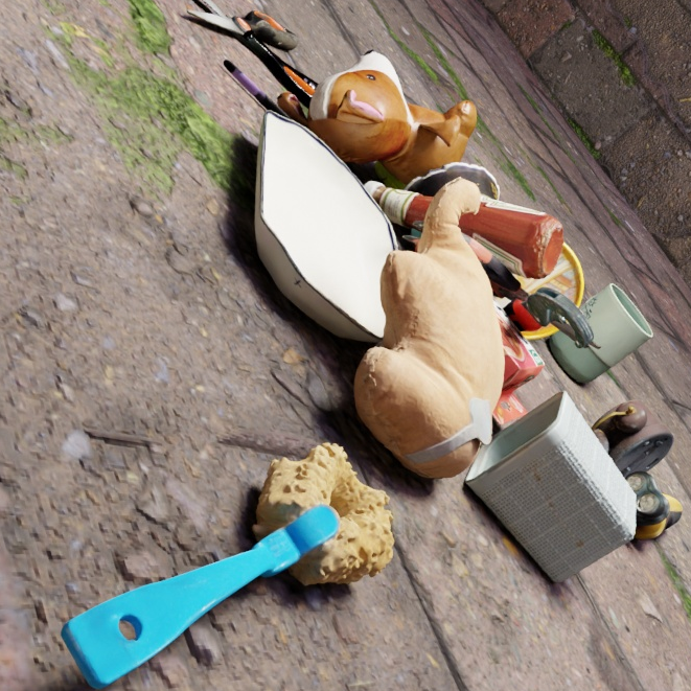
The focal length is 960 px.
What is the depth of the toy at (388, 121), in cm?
97.4
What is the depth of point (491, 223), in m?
0.88
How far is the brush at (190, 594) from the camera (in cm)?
43.9
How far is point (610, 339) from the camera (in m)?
1.15
